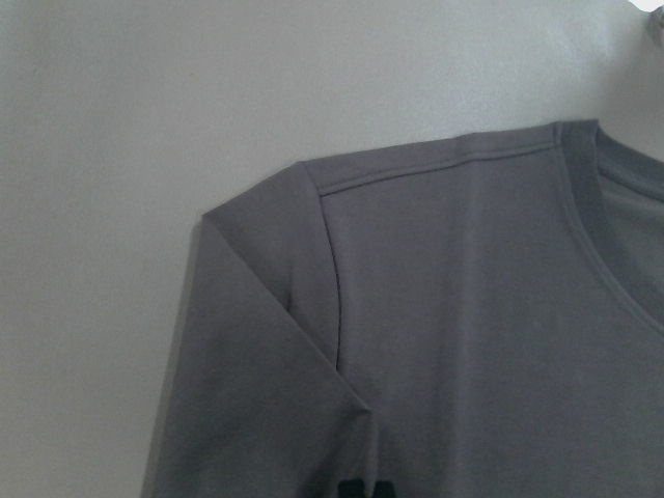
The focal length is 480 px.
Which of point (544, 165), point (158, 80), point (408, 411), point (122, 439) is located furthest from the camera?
point (544, 165)

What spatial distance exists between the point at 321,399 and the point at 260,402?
0.023 metres

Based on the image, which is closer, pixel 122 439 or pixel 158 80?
pixel 122 439

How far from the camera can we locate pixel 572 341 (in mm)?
216

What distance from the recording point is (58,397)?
0.567 feet

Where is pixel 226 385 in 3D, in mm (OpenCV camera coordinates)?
(-40, 50, 182)

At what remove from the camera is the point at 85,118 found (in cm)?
20.5

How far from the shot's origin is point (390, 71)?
0.241 metres

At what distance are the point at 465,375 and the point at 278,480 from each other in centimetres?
8.6

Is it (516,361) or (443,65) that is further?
(443,65)

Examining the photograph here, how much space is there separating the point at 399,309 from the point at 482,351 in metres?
0.040

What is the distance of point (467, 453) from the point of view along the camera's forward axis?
19.3 centimetres

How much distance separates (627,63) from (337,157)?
0.602ft

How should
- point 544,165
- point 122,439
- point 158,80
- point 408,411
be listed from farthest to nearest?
point 544,165, point 158,80, point 408,411, point 122,439

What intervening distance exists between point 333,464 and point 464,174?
142 mm

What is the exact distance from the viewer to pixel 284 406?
7.22 inches

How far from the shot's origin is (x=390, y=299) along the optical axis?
0.207m

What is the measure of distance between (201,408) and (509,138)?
0.624 ft

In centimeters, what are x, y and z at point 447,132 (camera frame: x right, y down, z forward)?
(5.6, -5.9, 23.7)

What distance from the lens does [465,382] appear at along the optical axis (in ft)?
0.662

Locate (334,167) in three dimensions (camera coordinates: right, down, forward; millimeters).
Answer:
(1, -38, 220)

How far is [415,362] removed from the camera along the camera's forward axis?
0.657 feet

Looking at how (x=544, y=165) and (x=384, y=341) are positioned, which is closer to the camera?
(x=384, y=341)
